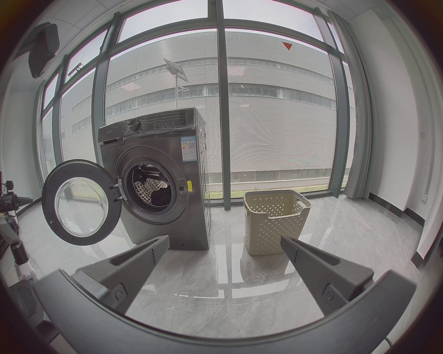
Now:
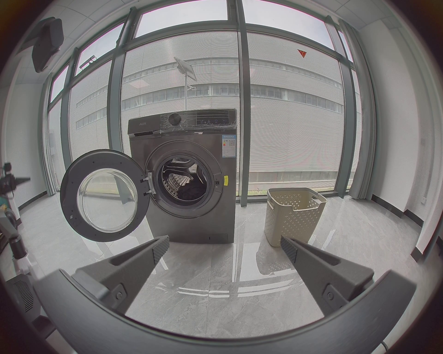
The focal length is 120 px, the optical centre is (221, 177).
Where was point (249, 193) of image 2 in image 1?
[235, 196]
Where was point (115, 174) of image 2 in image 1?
[86, 182]
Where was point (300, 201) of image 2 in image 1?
[284, 205]
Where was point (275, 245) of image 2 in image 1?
[254, 253]
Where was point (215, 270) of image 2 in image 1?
[186, 278]
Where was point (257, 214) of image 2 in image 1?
[240, 218]
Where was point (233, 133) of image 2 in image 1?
[193, 134]
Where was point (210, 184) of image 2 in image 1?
[175, 190]
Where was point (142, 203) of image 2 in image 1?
[112, 209]
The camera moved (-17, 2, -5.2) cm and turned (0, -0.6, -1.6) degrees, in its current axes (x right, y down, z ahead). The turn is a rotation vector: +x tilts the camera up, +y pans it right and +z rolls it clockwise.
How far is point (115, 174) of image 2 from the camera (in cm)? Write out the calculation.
Match in image 1: (86, 182)
Lens distortion: too large to triangulate
Depth: about 43.6 cm
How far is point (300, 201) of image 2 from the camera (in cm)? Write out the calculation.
Match in image 1: (284, 205)
Lens distortion: too large to triangulate
Depth: about 84.2 cm
